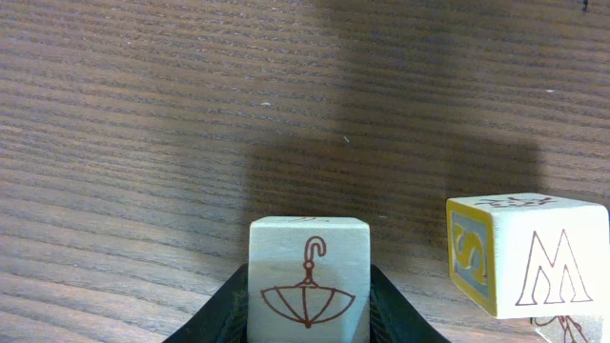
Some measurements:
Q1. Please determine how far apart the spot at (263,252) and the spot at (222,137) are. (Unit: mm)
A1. 52 millimeters

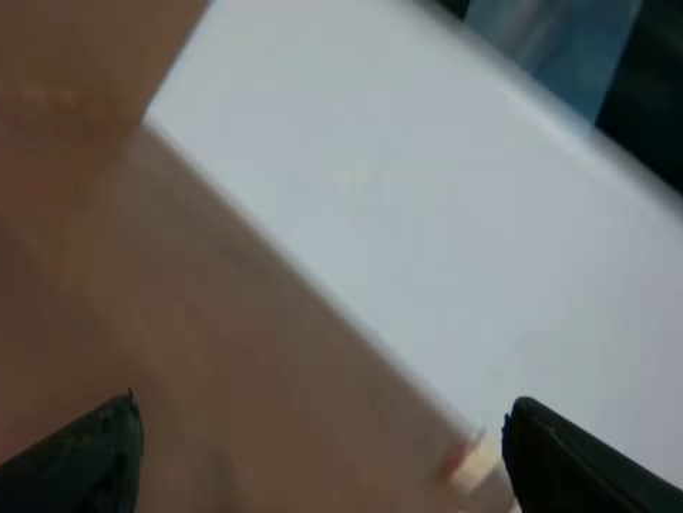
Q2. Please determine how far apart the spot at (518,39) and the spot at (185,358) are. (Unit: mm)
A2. 558 millimeters

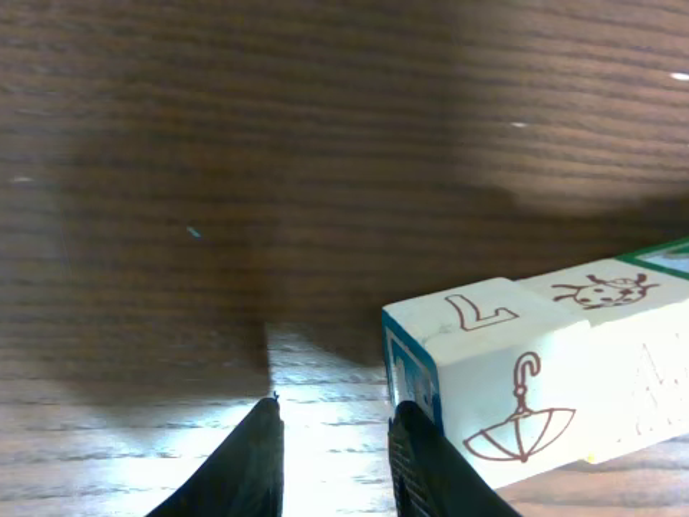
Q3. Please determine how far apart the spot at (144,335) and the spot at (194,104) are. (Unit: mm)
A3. 47 millimeters

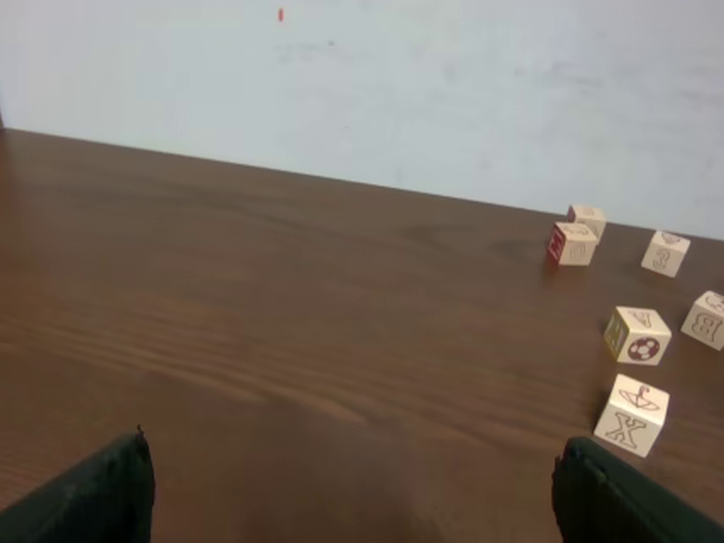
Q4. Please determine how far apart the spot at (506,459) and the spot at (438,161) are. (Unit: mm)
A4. 359 millimeters

